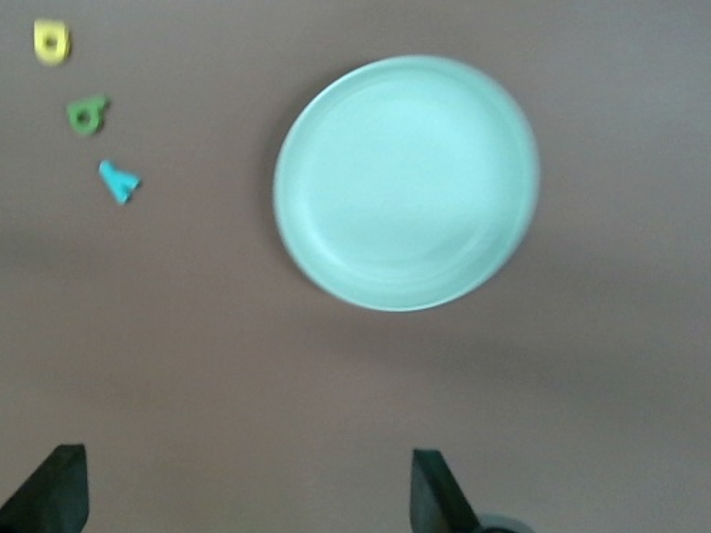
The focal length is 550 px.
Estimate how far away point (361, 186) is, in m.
0.443
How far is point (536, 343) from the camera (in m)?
0.485
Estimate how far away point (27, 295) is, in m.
0.490
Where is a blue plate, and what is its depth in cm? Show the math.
Position in the image: (406, 175)
Endpoints: (274, 183), (537, 183)
Span in the image = 537 - 274 = 263 px
Physical span ≈ 20.0 cm
Depth = focal length · physical span / span in the image = 550 · 20.0 / 263 = 41.8 cm
